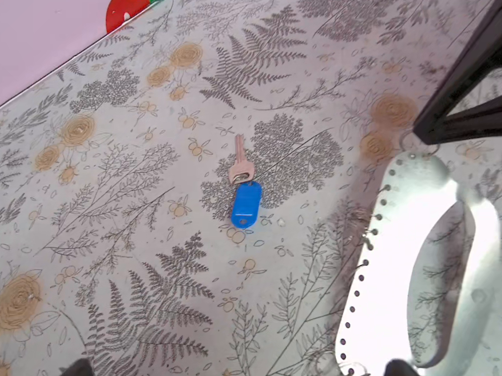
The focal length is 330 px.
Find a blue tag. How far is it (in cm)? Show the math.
Position in the image: (248, 189)
Opposite edges: (241, 228), (251, 181)
Size in the image = sqrt((251 - 241)^2 + (228 - 181)^2) = 48 px
True size ≈ 4.1 cm
Distance from the camera = focal length * true size / size in the image = 330 * 4.1 / 48 = 28.2 cm
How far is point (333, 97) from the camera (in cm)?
32.7
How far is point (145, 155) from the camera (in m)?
0.335
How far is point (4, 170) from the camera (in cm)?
36.0
